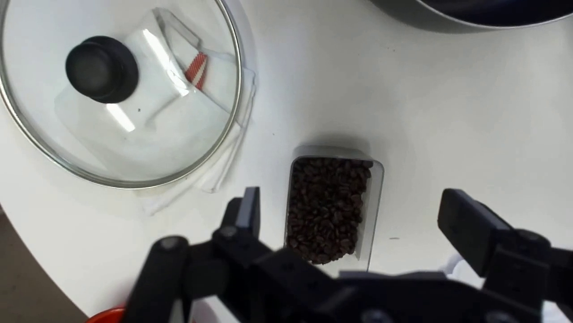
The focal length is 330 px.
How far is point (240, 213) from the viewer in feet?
0.425

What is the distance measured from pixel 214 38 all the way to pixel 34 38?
0.179m

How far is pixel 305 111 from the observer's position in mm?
356

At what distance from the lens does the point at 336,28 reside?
0.331 m

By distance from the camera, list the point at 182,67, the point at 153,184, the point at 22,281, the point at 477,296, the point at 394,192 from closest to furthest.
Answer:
the point at 477,296, the point at 182,67, the point at 153,184, the point at 394,192, the point at 22,281

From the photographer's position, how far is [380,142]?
0.371 meters

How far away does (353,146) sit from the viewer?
0.371 metres

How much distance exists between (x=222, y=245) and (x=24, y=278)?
1519mm

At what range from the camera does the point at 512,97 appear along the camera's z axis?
356 mm

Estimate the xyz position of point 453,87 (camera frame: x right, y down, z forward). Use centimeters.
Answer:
(17.8, -8.0, 35.2)

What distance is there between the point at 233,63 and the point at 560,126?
365mm

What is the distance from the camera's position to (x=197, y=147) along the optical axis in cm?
34.8

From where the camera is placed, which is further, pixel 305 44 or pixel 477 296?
pixel 305 44

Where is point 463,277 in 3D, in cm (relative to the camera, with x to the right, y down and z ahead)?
(23.0, 15.1, 42.9)

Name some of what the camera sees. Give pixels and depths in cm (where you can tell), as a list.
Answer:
- clear plastic container [375,197]
- white cloth [219,168]: 35.6 cm

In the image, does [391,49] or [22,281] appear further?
[22,281]

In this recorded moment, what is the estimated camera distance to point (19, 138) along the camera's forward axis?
0.361 m

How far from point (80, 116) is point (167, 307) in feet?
1.031
